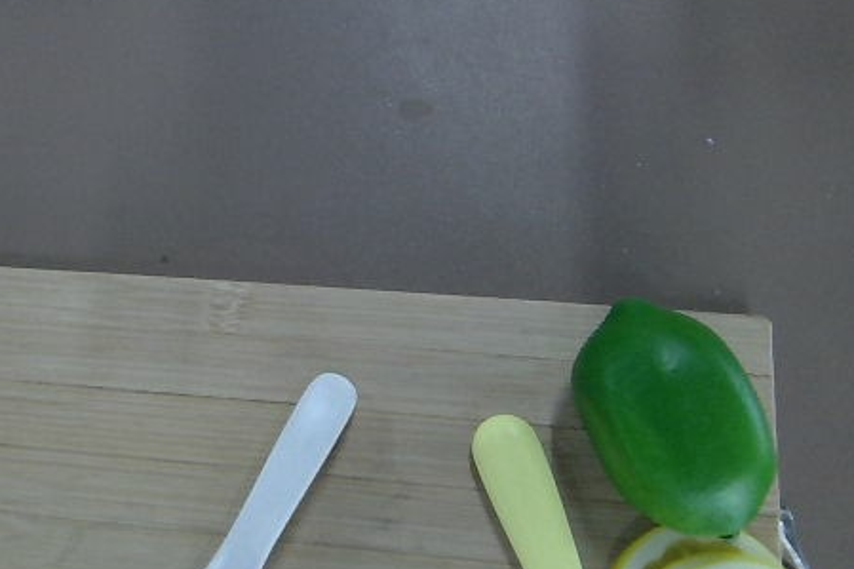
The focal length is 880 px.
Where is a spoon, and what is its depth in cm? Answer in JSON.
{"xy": [510, 457], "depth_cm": 28.8}
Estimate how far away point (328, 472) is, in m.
0.300
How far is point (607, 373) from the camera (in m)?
0.262
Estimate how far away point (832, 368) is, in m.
0.308
